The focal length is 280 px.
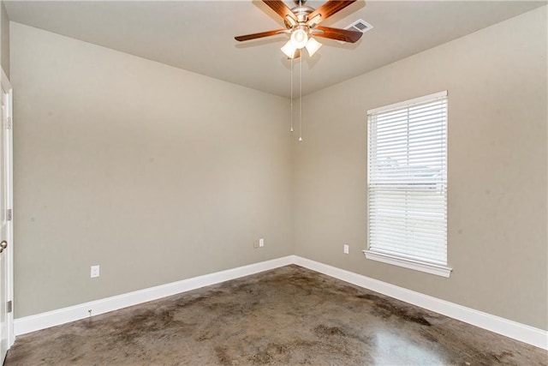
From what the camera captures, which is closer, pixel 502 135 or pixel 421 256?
pixel 502 135

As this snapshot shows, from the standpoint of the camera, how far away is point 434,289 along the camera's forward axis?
3.03 meters

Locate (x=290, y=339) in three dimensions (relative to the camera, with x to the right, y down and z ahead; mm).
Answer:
(147, 1380, 2480)

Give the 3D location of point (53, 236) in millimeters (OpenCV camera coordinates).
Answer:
(-2159, 520, 2758)

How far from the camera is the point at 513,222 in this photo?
8.27 feet

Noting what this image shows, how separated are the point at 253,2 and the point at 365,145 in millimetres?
2241

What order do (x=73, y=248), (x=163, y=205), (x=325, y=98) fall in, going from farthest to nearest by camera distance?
(x=325, y=98) → (x=163, y=205) → (x=73, y=248)

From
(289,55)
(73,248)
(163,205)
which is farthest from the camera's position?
(163,205)

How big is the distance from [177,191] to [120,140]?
880mm

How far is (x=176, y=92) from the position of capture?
360cm

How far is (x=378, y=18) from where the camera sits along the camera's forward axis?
249 cm

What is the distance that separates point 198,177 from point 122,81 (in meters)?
1.41

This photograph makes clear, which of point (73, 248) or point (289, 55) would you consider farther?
point (73, 248)

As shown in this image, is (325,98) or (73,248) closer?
(73,248)

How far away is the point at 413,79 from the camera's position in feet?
10.6

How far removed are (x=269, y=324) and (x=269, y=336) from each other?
211 mm

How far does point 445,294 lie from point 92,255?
12.2 feet

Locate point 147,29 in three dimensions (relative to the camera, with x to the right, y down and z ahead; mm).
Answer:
(-1202, -1459, 2682)

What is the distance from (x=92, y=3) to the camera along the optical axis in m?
2.31

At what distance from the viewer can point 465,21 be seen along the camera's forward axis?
2.54 metres

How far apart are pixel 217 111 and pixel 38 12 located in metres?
2.02

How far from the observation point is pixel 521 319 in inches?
96.9

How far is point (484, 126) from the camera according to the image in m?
2.69
